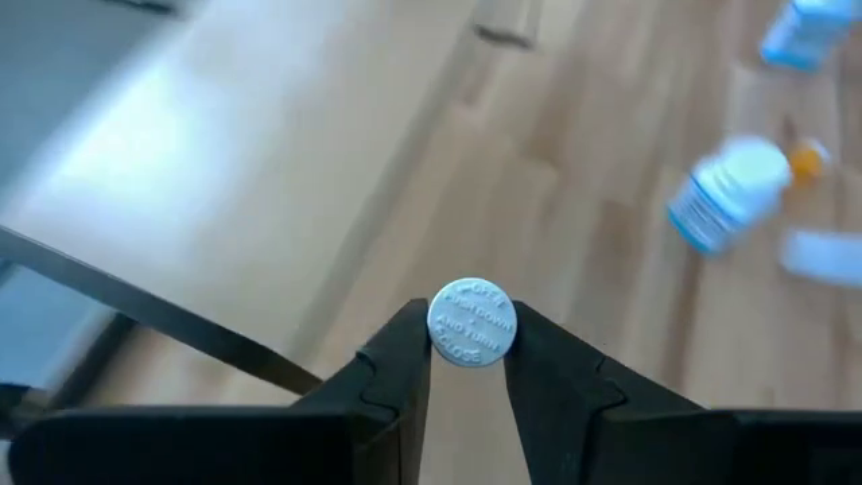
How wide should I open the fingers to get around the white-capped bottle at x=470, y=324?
Edge to edge, the white-capped bottle at x=470, y=324 spans 1.8 cm.

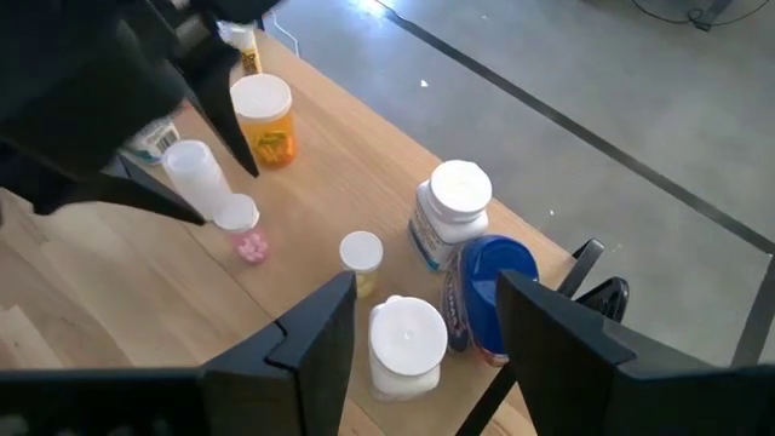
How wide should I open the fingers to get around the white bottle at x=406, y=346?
Edge to edge, the white bottle at x=406, y=346 spans 3.9 cm.

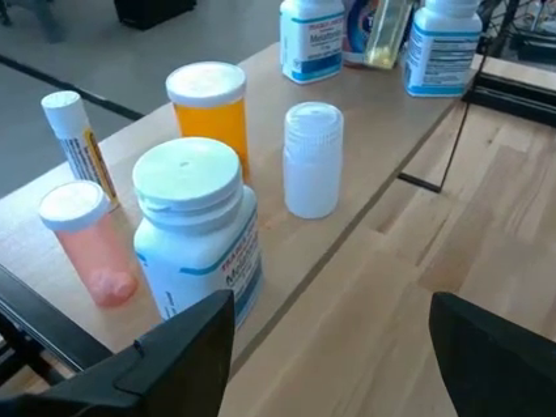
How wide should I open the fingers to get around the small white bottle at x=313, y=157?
Edge to edge, the small white bottle at x=313, y=157 spans 3.3 cm.

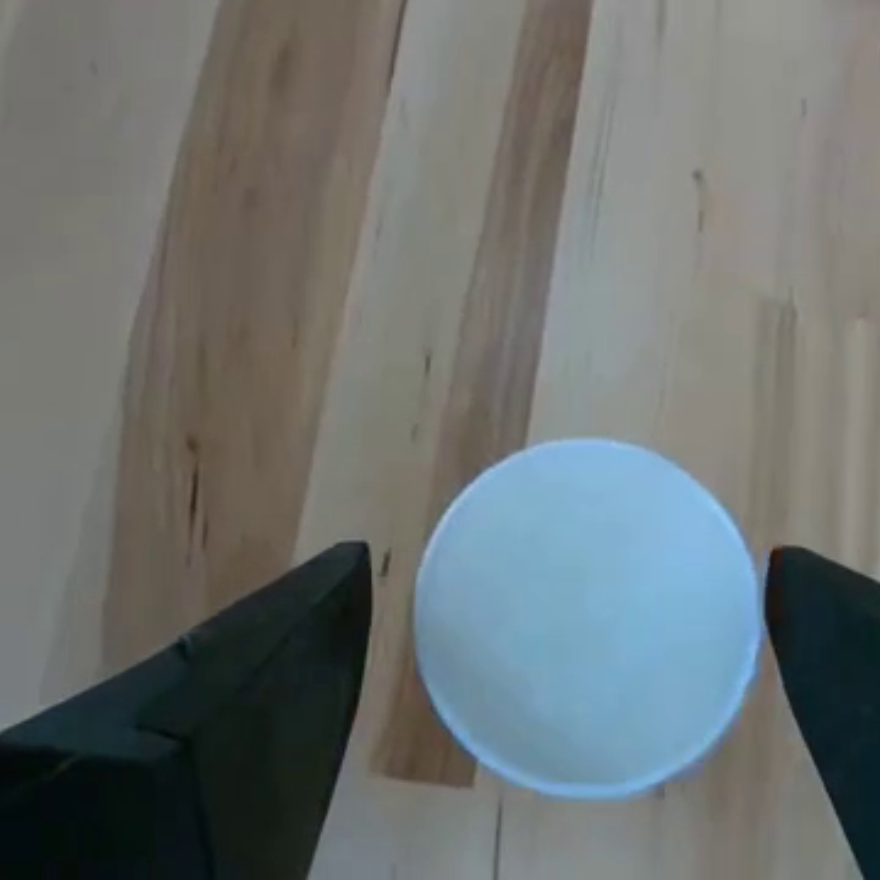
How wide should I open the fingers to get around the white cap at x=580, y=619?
Edge to edge, the white cap at x=580, y=619 spans 4.4 cm.

